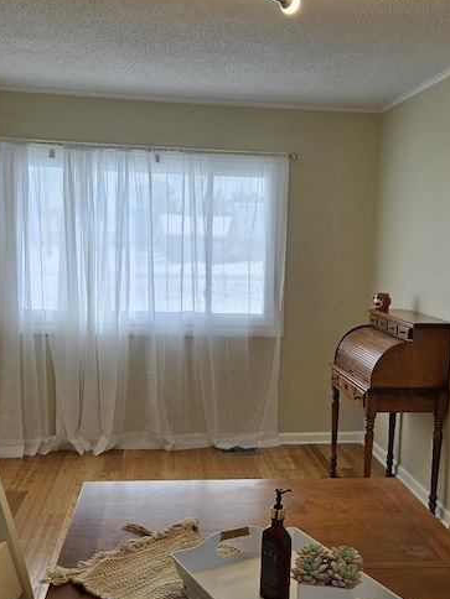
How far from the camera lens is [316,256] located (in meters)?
5.14

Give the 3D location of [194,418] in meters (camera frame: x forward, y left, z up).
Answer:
(5.10, 0.22, -0.88)

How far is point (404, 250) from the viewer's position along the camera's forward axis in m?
4.53

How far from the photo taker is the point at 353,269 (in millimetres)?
5179

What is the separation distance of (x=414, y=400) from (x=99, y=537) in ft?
8.03

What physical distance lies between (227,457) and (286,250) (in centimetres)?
154

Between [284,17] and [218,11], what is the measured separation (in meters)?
0.28

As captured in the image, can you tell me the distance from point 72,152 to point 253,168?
122 centimetres

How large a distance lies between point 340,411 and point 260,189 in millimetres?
1730

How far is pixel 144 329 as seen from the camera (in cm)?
498

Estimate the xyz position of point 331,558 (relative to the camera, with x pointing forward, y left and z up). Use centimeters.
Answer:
(122, -19, -47)

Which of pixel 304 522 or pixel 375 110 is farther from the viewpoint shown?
pixel 375 110

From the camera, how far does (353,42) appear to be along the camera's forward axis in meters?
3.39

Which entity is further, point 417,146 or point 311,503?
point 417,146

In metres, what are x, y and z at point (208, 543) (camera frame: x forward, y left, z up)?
(1.50, 0.04, -0.53)

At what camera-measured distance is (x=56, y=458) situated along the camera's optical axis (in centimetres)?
481

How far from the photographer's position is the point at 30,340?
4867mm

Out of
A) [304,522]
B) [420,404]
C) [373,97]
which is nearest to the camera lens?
[304,522]

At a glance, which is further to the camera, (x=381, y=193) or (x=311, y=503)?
(x=381, y=193)

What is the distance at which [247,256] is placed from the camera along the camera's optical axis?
16.5 feet

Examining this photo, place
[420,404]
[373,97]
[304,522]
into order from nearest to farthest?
[304,522], [420,404], [373,97]

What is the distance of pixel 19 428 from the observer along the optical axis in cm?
488

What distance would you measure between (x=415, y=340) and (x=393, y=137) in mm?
1763
